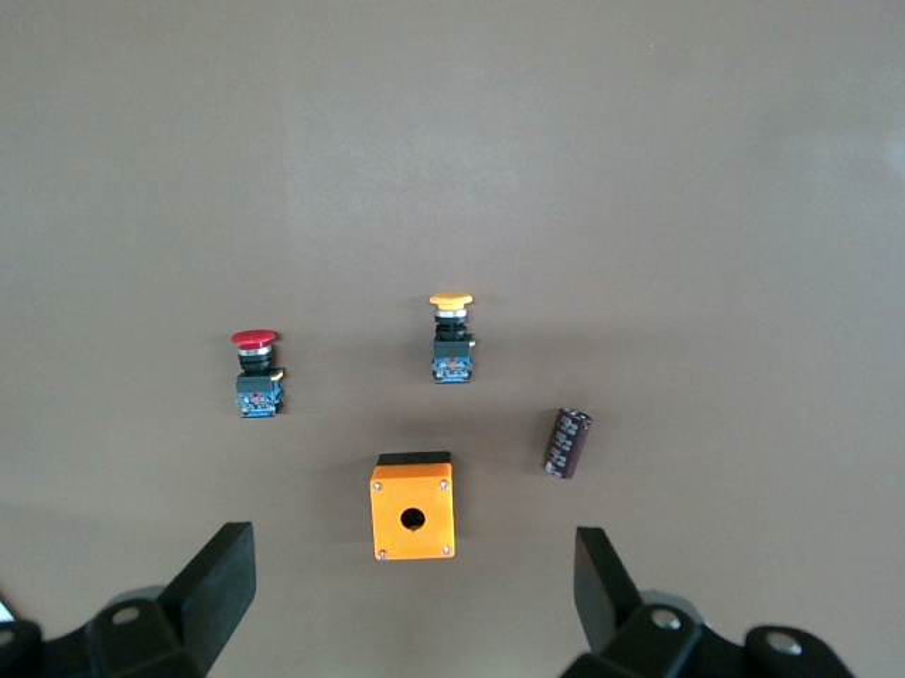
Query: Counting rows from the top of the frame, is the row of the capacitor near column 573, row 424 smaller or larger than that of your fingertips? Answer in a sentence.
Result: The row number is smaller for the capacitor near column 573, row 424.
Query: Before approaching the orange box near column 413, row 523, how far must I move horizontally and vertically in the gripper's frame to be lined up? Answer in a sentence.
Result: The sideways and vertical offset from the gripper's axis to the orange box near column 413, row 523 is 1.0 in left and 5.7 in down.
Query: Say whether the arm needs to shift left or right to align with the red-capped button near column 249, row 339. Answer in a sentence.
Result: The side of the gripper that the red-capped button near column 249, row 339 is on is the left.
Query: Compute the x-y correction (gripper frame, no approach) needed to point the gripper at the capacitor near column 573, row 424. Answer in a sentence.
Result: Aligning the claw with the capacitor near column 573, row 424 in gripper coordinates takes 4.8 in right and 2.3 in down.
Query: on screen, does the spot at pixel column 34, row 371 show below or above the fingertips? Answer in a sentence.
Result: In the shot, the spot at pixel column 34, row 371 is above the fingertips.
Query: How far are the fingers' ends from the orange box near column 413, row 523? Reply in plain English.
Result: Straight-line range from the fingertips to the orange box near column 413, row 523: 13.9 in.
